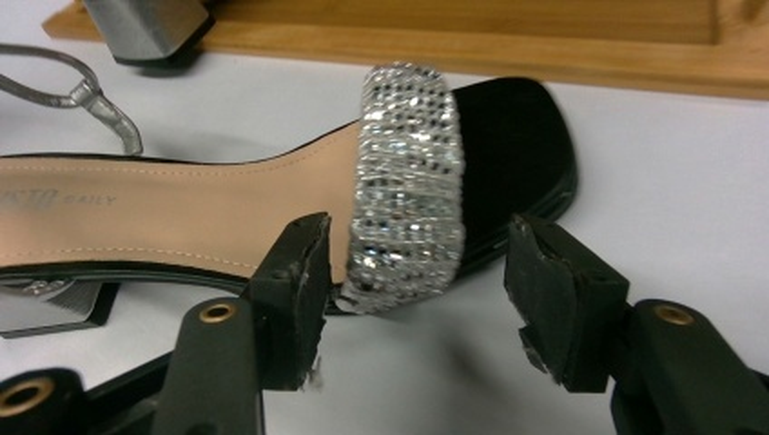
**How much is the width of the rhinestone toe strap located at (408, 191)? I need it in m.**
approx. 0.029 m

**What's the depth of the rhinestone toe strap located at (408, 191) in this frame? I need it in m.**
approx. 0.108 m

